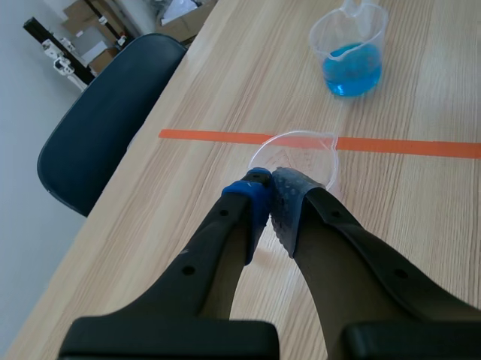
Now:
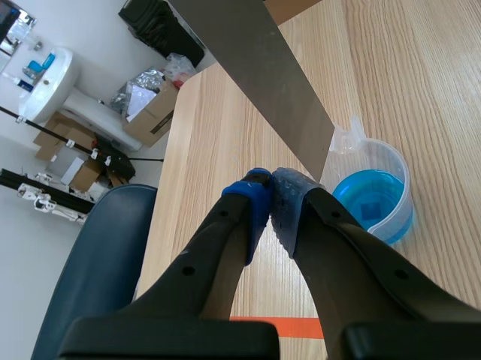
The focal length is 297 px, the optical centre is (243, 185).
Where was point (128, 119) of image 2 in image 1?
[162, 22]
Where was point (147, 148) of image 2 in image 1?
hidden
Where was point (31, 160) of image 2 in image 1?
[58, 26]
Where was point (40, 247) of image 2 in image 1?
[48, 106]
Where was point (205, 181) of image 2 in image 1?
[232, 48]
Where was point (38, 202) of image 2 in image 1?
[58, 62]
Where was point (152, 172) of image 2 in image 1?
hidden
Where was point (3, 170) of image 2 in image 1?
[33, 18]
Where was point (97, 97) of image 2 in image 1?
out of view
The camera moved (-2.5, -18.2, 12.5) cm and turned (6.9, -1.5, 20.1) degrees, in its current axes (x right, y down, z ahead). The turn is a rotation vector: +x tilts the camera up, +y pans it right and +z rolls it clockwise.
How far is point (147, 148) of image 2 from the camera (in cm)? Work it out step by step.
Same point in image 1: hidden, so can't triangulate
Depth by eye: about 225.6 cm
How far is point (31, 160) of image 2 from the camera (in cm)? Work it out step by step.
Same point in image 1: (58, 26)
Lens distortion: small
Without the rotation = (58, 26) rotated by (-6.9, 1.5, -20.1) degrees = (41, 137)
Disparity in y = 137 - 160 = -23 px
Pixels from centre = 137 - 185 = -48 px
Depth = (focal length * move down - pixels from centre * move ahead) / disparity = (297 * (-18.2) - (-48) * 12.5) / (-23) = (-5405.4 - (-600)) / (-23) = -4805.4 / (-23) = 208.9 cm
